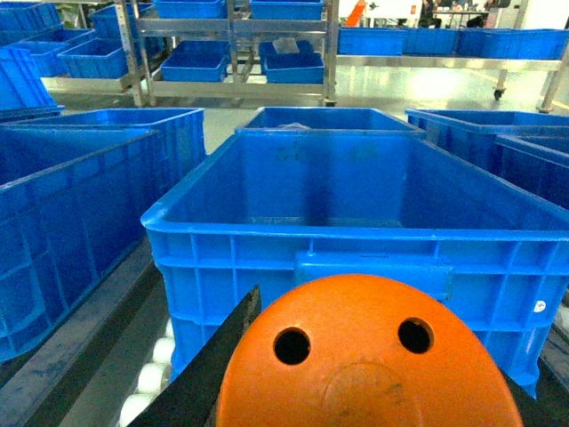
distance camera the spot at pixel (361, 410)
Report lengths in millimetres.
Maybe 61 millimetres.
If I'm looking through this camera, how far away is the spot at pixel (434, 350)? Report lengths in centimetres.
6.5 centimetres.
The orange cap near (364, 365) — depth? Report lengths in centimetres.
The camera is 6.4 centimetres from the orange cap near (364, 365).
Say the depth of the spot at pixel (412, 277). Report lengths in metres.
It's about 0.236 metres away.
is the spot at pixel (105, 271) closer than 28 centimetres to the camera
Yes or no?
no
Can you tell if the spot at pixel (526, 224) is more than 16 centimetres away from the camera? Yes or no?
yes
